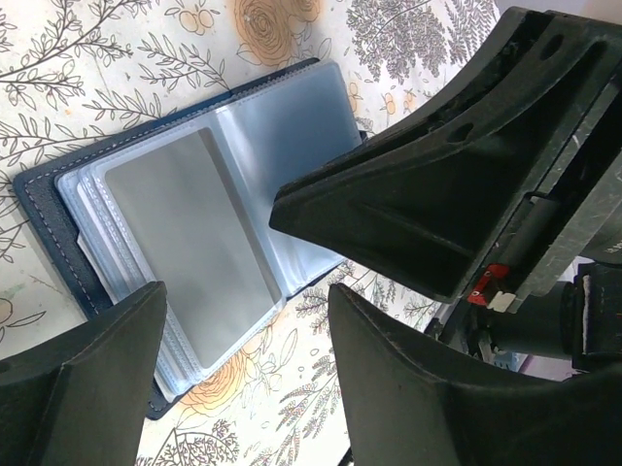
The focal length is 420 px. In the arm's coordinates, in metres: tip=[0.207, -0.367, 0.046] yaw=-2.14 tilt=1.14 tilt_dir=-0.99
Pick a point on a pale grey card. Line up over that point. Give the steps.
Pale grey card: at (190, 243)
Going straight down, the gripper lands at: (205, 288)
Offset right in the picture ≈ -0.007 m
Offset up in the picture ≈ 0.018 m
Picture right, in the arm's axes = (cos(yaw), sin(yaw)) = (cos(-2.14), sin(-2.14)) = (-0.539, -0.842)
Picture up, in the arm's axes = (-sin(yaw), cos(yaw)) = (0.842, -0.539)
Move = offset right × picture right + offset up × picture up = -0.007 × (-0.539, -0.842) + 0.018 × (0.842, -0.539) = (0.019, -0.004) m
New position = tip + move = (0.207, -0.367) + (0.019, -0.004) = (0.226, -0.371) m
Length of the move = √(0.019² + (-0.004)²) = 0.019 m
Lined up to begin with (within 0.02 m)? 0.019 < 0.02, so yes
